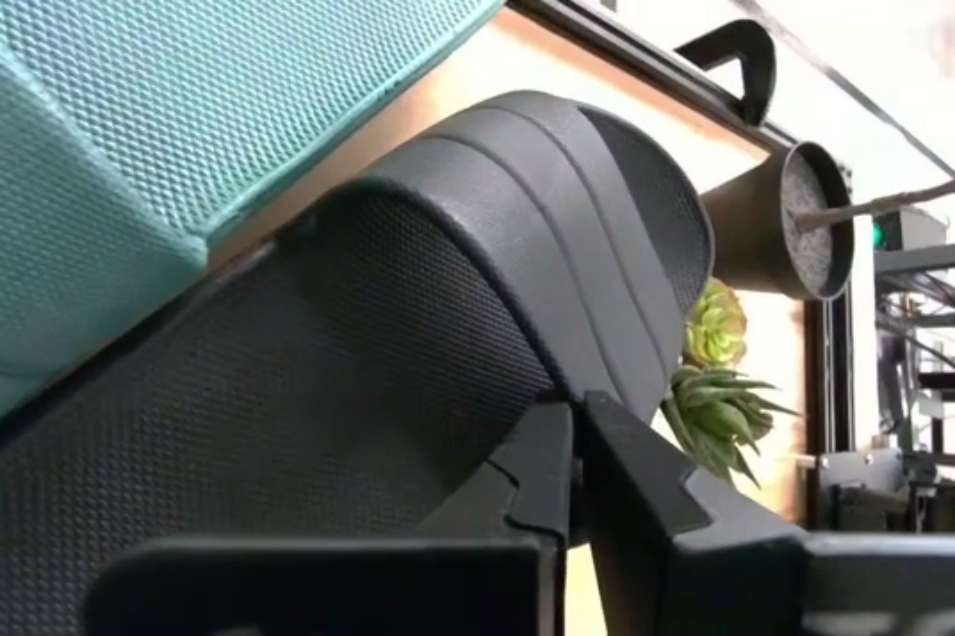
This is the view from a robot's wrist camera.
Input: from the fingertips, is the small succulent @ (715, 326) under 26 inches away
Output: yes
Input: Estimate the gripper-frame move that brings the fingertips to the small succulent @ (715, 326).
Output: right: 4.3 inches, then down: 3.0 inches, then forward: 10.1 inches
